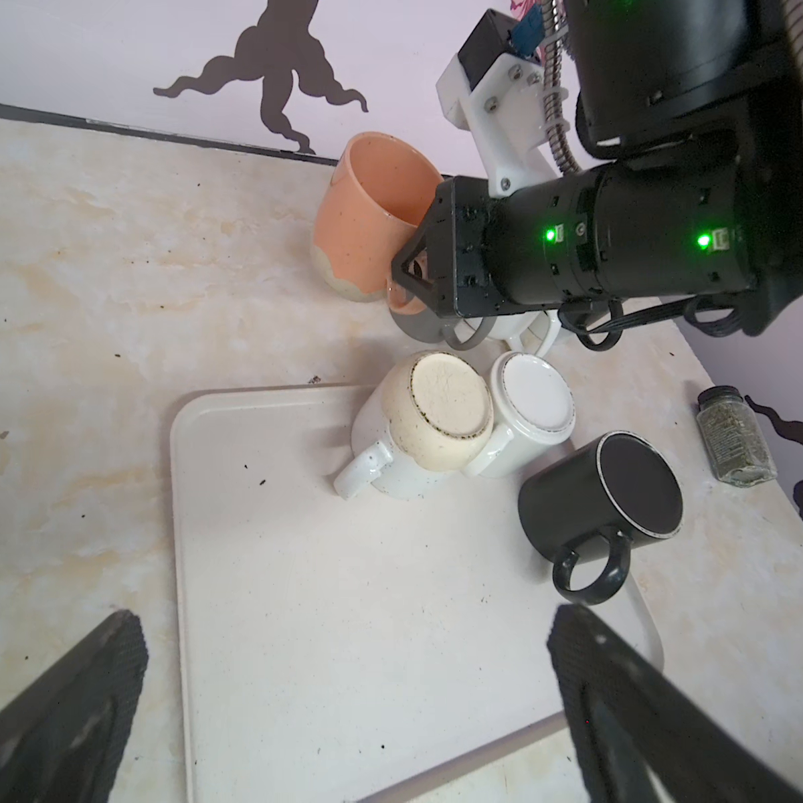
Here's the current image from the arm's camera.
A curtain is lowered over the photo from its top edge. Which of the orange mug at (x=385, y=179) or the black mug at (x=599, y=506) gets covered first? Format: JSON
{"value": "the orange mug"}
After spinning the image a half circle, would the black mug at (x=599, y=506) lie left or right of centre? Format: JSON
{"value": "left"}
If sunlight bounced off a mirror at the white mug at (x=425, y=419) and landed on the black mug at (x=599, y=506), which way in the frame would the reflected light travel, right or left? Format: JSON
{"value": "right"}
